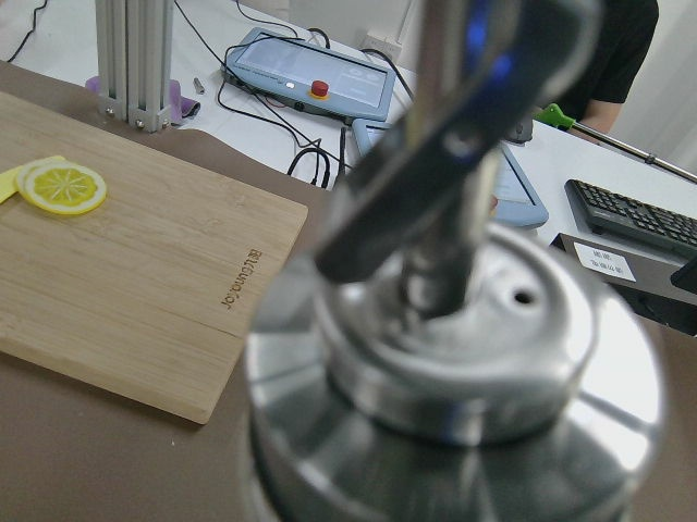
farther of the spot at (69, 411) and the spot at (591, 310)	The spot at (69, 411).
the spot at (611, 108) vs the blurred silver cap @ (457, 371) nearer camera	The blurred silver cap @ (457, 371).
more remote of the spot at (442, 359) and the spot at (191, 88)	The spot at (191, 88).
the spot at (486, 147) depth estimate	8.5 cm.
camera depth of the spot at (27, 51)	77.0 cm.
